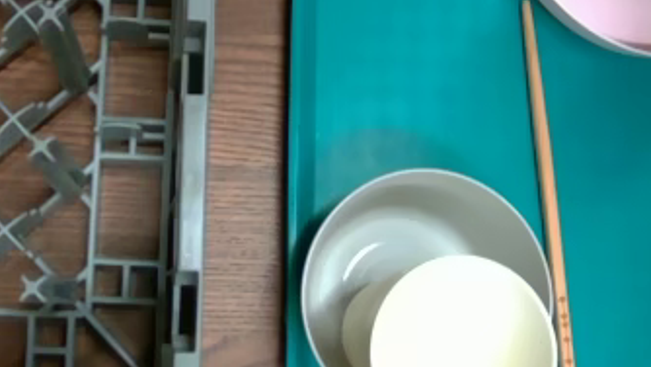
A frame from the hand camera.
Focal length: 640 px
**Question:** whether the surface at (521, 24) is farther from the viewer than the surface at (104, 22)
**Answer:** yes

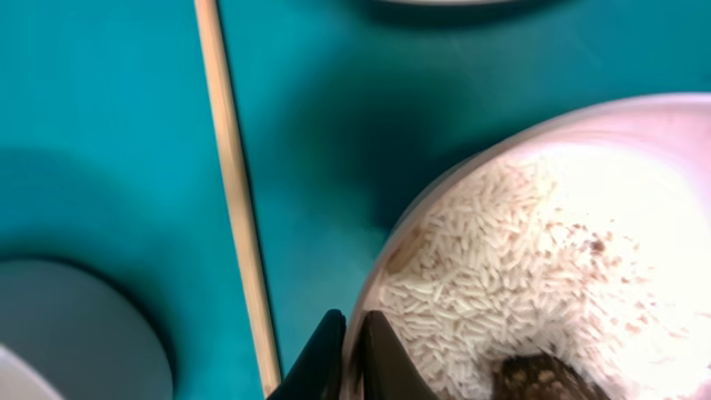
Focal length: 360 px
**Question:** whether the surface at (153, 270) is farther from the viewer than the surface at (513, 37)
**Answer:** yes

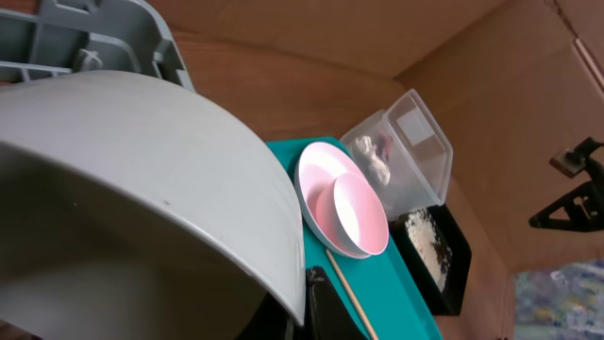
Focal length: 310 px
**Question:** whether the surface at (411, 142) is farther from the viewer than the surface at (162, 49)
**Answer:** yes

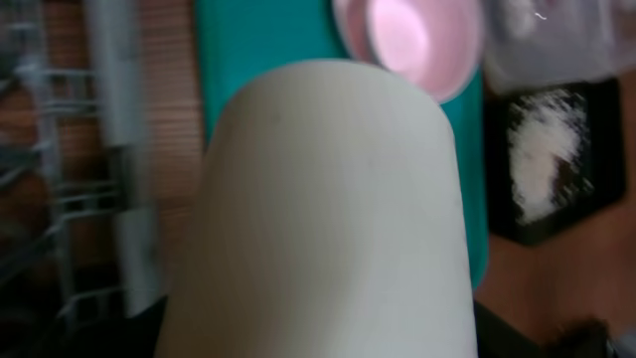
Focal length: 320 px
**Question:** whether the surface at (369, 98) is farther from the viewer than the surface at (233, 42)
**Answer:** no

